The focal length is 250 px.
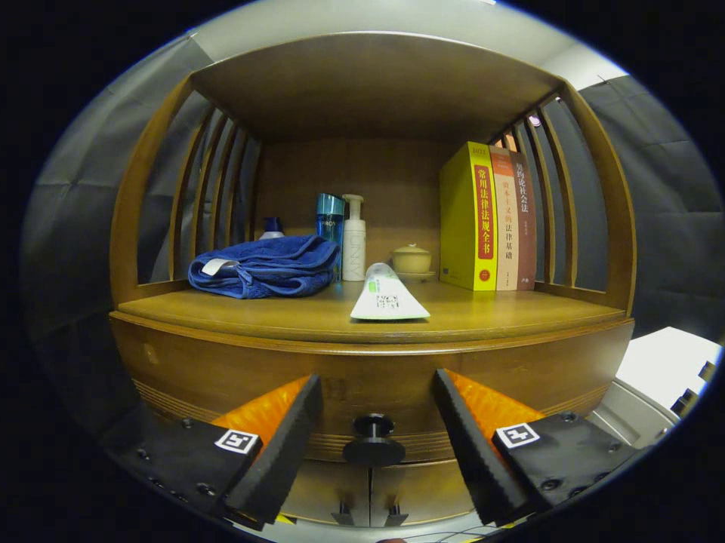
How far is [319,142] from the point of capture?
0.519 m

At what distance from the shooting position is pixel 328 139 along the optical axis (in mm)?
515

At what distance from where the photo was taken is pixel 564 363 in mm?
144

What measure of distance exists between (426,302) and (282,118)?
0.494 meters

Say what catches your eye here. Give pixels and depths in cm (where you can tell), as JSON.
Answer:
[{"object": "small lidded cup", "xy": [411, 259], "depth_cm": 42.9}, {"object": "blue towel", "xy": [267, 265], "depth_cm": 27.2}, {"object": "closed drawer", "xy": [369, 380], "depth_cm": 14.6}, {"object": "tube", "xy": [387, 293]}]

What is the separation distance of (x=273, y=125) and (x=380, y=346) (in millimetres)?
548

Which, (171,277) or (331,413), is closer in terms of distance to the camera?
(331,413)

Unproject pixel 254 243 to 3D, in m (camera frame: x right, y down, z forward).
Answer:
(-0.148, -0.046, 0.317)

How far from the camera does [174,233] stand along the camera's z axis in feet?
0.890

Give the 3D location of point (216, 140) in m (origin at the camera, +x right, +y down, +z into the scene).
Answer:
(-0.263, -0.270, 0.322)

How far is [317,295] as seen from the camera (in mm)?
302

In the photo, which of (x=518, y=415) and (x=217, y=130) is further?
(x=217, y=130)

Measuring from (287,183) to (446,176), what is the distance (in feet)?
1.157

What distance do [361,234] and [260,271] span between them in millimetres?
254

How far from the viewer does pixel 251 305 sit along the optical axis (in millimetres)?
229

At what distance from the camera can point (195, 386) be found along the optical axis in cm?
15.4

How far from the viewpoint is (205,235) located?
0.352m

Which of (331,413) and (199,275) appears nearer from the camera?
(331,413)
